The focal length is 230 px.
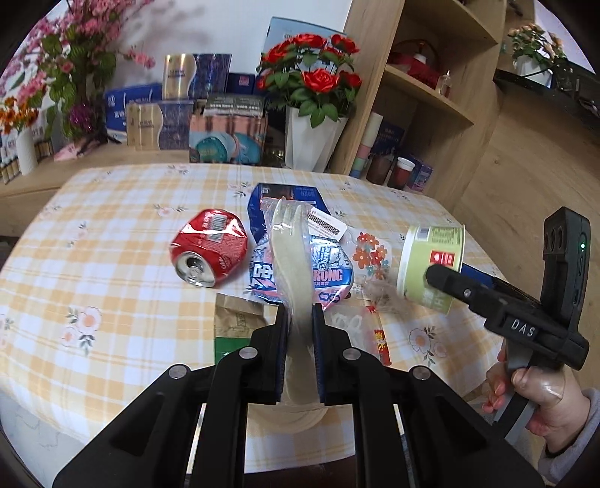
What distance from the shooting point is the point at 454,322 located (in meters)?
0.30

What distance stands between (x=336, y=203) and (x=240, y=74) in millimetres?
555

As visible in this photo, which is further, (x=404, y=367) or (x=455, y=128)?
(x=455, y=128)

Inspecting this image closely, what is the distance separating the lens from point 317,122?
458 mm

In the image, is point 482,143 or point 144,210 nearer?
point 144,210

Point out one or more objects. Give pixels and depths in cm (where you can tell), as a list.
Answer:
- blue-pink foil wrapper (330, 278): 24.7 cm
- clear wrapper (291, 240)
- brown paper packet (234, 319): 22.1 cm
- crushed red can (208, 248): 24.5 cm
- blue carton (285, 195)
- wooden shelf (424, 94)

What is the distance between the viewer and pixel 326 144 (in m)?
0.58

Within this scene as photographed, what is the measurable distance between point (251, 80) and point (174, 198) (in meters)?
0.52

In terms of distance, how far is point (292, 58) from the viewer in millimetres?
395

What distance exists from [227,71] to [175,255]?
643mm

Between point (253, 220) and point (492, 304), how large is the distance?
12.66 inches

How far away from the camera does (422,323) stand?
29.4cm

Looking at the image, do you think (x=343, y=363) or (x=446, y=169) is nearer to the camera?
(x=343, y=363)

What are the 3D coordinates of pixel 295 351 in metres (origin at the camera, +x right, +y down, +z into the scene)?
(-0.001, 0.054, 0.113)

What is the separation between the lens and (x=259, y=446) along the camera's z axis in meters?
0.15

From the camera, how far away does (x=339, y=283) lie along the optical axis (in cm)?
24.5

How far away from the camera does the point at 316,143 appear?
570 millimetres

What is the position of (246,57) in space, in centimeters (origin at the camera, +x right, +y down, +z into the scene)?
(-19.0, -69.8, 60.9)
